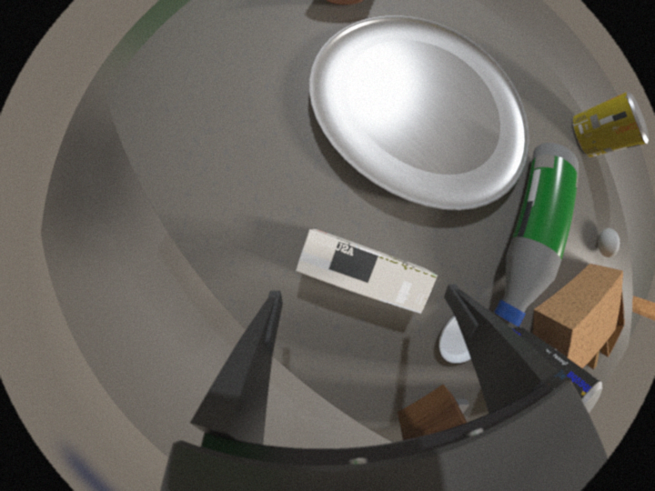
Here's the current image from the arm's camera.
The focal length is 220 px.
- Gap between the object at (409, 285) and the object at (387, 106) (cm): 5
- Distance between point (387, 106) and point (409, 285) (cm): 16
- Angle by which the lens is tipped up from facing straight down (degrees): 8
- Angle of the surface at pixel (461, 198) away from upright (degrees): 67
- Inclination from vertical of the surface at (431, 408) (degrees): 0
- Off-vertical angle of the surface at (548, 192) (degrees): 36
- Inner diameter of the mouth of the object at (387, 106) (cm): 23
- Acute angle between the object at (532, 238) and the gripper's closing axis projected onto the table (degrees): 65
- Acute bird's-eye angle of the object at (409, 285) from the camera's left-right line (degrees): 19
